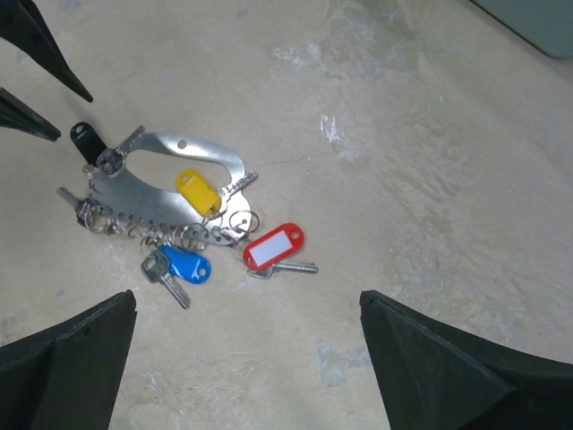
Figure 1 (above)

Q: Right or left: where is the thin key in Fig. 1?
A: Left.
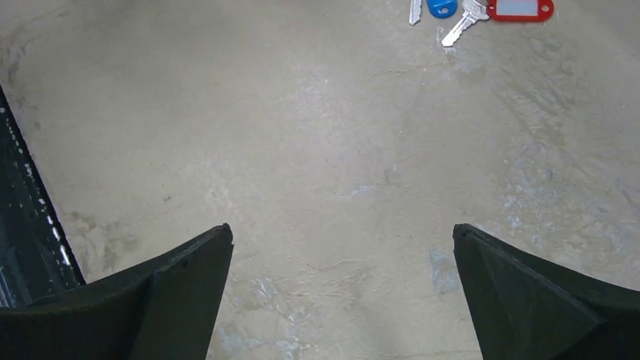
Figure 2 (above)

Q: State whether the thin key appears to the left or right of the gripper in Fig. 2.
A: Right.
